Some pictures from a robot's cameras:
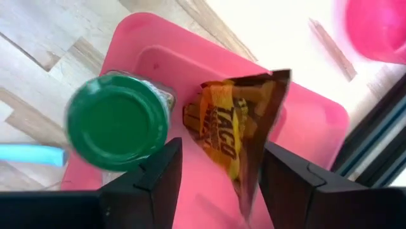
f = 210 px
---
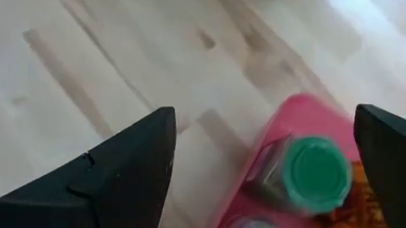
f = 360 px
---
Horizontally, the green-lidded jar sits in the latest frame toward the right.
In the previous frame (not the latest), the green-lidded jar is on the left.
